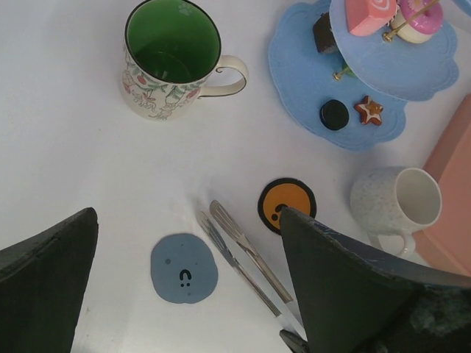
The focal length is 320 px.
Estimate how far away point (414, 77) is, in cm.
39.9
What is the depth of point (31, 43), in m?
0.396
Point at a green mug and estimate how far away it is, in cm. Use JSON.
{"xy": [171, 48], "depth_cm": 40.6}
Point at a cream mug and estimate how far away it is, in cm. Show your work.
Position in the image: (384, 200)
Edge pixels: (369, 237), (419, 169)
Size in the image = √((419 − 369)² + (237 − 169)²) = 84 px
Real size ≈ 11.2 cm
Distance from the camera = focal length × real size ÷ size in the image = 320 × 11.2 ÷ 84 = 42.7 cm
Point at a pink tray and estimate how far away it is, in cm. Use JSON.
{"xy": [460, 243], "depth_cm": 49.5}
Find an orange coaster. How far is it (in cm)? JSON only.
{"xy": [287, 193], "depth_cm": 44.7}
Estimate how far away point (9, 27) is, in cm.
39.3
